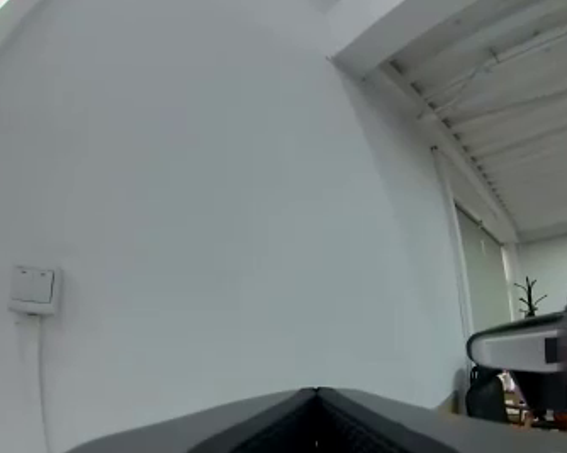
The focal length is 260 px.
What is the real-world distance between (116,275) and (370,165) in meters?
0.991

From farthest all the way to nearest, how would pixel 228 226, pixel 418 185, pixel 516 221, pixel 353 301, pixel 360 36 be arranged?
pixel 516 221 > pixel 418 185 > pixel 360 36 > pixel 353 301 > pixel 228 226

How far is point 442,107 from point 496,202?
1609 mm

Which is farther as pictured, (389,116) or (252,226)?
(389,116)

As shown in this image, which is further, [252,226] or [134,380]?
[252,226]

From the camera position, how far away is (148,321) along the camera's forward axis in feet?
1.464

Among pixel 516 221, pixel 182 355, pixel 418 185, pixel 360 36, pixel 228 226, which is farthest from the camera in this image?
pixel 516 221

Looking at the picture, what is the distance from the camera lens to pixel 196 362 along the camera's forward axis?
1.522 feet

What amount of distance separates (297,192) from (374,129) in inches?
27.30

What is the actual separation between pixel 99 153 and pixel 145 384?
1.523 feet

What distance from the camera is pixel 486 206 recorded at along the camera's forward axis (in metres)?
2.392

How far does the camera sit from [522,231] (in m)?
2.994

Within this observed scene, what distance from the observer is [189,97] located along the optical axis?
2.146ft

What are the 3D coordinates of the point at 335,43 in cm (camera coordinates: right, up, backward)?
(23.2, 93.4, -116.7)

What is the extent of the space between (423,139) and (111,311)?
1.935 metres

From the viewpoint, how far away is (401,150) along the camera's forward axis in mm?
1324

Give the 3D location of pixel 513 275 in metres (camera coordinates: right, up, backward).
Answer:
(3.426, -0.637, -2.885)

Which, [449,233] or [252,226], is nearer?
[252,226]

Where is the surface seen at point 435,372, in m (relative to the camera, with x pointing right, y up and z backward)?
(0.684, -0.657, -0.917)

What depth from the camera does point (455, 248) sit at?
137.7 cm

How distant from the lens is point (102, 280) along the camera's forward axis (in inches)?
16.75

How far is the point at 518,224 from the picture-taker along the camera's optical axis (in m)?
2.893

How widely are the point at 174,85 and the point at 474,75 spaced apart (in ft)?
5.555
